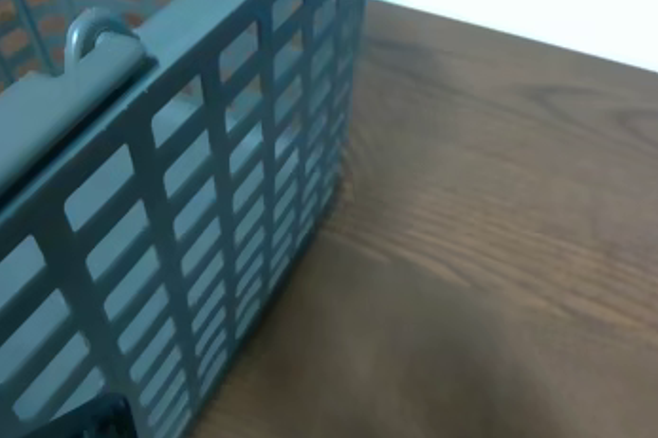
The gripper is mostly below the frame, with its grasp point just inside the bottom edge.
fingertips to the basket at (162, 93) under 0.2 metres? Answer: yes
